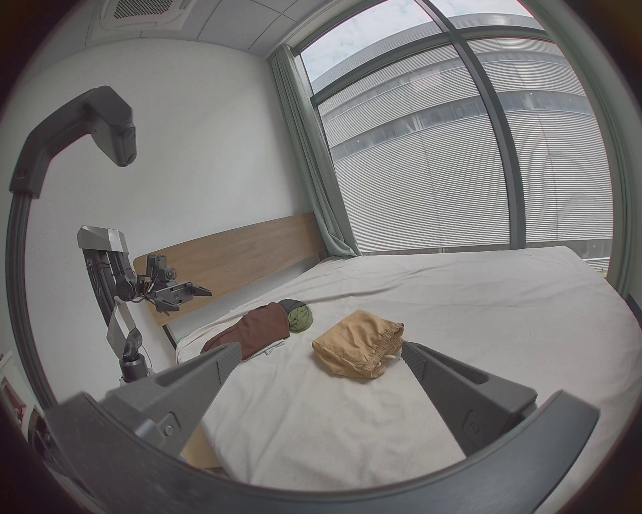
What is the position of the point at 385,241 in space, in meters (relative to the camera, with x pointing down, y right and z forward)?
(-0.136, 0.547, 1.407)

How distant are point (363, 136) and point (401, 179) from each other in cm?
49.8

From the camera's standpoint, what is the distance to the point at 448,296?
0.594 m

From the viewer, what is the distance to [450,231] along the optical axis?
1077mm

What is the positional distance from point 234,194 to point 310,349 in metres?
1.118

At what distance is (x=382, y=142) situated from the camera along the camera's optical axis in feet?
3.902

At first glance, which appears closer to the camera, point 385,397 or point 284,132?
point 385,397

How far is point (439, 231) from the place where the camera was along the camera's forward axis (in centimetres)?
112.6

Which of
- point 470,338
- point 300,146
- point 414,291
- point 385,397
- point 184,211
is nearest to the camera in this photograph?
point 385,397

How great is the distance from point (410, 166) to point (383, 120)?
0.455 m

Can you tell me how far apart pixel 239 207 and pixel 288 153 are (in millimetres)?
795

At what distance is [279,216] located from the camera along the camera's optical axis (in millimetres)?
1406

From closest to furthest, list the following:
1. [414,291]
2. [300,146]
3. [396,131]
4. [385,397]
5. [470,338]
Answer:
[385,397]
[470,338]
[414,291]
[396,131]
[300,146]

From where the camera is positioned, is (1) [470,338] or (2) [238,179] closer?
(1) [470,338]

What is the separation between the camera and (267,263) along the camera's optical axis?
4.105ft

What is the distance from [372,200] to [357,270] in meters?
0.618

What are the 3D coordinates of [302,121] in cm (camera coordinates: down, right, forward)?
(-126.1, -16.1, 135.9)

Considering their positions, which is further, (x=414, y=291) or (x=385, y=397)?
(x=414, y=291)

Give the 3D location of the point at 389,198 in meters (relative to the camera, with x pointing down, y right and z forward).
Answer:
(-0.467, 0.556, 1.288)

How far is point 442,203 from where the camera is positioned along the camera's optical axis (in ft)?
3.492

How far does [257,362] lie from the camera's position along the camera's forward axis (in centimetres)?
53.2

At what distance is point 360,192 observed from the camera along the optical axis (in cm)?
141.9

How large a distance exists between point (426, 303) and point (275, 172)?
1.460 m
